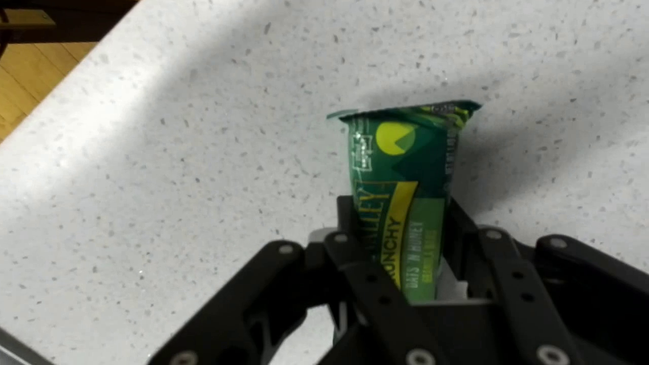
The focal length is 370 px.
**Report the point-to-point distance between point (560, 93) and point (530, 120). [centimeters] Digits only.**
1.6

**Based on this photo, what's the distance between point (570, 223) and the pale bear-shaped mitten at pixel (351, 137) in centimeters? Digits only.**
Can't see any pale bear-shaped mitten.

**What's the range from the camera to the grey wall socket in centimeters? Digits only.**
Grey wall socket not visible.

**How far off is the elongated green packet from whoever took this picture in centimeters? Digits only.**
13.6

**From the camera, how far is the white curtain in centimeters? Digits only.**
Not in frame.

